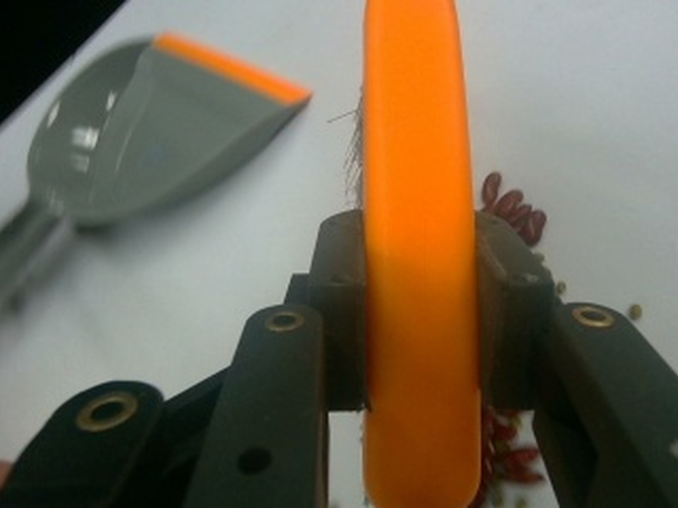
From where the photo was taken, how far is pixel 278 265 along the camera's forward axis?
0.244 meters

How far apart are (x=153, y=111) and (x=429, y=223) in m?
0.318

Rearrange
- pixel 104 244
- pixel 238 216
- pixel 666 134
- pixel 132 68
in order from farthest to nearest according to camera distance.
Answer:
pixel 132 68 > pixel 104 244 > pixel 238 216 > pixel 666 134

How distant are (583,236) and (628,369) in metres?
0.146

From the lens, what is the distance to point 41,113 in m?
0.410

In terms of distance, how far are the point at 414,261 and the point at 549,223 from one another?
0.475ft

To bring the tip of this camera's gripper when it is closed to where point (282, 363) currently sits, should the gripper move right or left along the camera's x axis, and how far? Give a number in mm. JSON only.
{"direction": "left", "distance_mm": 26}

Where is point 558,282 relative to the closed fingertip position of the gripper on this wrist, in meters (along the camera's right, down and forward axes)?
(0.072, 0.005, 0.071)

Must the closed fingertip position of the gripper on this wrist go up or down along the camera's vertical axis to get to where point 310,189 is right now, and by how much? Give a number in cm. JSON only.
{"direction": "up", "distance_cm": 4.2}

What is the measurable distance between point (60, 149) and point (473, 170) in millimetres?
277

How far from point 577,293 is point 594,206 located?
0.132 feet

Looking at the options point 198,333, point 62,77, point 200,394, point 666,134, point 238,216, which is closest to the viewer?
point 200,394

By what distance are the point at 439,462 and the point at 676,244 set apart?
0.156 m

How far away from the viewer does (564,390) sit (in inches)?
2.52

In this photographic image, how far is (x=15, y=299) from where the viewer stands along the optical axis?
1.049 feet

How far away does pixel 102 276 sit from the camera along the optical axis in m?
0.295

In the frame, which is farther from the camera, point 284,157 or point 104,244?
point 104,244

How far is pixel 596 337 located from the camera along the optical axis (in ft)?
0.208

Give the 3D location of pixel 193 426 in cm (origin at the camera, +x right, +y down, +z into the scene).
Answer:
(-2.0, 2.5, 6.7)

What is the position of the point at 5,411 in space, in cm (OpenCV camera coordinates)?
(-19.2, 9.1, 28.2)

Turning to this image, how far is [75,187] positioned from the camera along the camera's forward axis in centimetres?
31.3

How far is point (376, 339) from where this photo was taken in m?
0.079

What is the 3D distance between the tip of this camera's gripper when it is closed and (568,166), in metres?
0.133

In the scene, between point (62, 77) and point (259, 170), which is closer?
point (259, 170)

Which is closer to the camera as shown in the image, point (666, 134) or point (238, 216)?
point (666, 134)

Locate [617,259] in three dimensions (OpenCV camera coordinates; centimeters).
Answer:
(11.2, 0.2, 17.7)

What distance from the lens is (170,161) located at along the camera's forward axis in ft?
1.022
